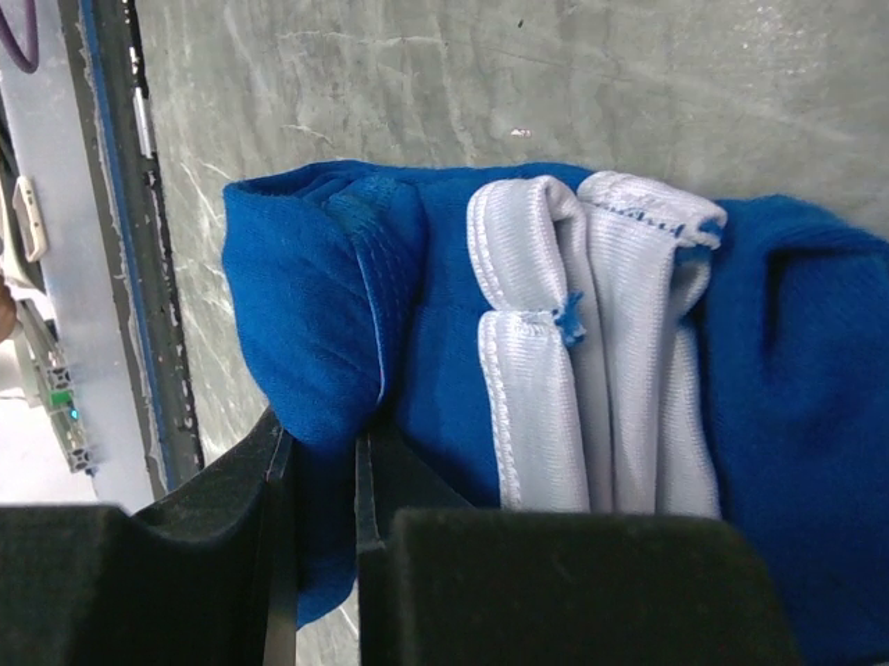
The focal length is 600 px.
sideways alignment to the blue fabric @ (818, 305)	Right: 5.4cm
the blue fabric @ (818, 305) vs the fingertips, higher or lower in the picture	Higher
